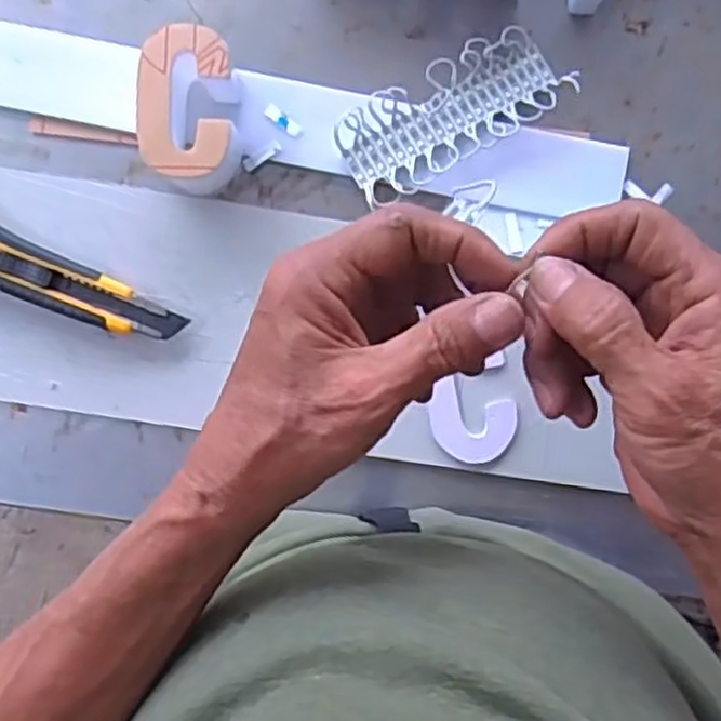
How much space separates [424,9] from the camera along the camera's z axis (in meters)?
0.499

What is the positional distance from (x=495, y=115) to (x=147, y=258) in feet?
0.751

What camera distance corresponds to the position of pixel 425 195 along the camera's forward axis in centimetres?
48.8

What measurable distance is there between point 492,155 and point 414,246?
0.707 ft

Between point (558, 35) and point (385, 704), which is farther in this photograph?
point (558, 35)

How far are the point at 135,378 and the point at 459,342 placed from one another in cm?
27.2

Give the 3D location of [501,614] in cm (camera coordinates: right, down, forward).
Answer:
(5.3, 9.5, 30.4)

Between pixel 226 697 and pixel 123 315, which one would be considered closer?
pixel 226 697

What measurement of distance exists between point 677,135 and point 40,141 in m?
0.389

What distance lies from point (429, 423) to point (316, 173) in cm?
16.7

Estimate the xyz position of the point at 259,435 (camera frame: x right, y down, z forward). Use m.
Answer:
(-0.035, 0.026, 0.290)

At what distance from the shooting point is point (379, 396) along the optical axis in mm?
285

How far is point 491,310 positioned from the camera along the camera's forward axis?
291mm

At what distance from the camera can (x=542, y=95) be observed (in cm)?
49.0

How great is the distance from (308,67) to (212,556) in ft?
1.044

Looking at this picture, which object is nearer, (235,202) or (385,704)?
(385,704)

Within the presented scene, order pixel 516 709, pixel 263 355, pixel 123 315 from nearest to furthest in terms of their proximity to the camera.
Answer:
1. pixel 516 709
2. pixel 263 355
3. pixel 123 315

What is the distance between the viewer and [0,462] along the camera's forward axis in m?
0.506

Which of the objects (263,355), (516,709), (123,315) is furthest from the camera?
(123,315)

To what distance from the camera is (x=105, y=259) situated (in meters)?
0.511

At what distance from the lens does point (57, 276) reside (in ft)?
1.596

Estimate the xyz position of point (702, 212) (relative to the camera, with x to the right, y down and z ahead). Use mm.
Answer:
(213, -93, 498)

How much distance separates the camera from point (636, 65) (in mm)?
497
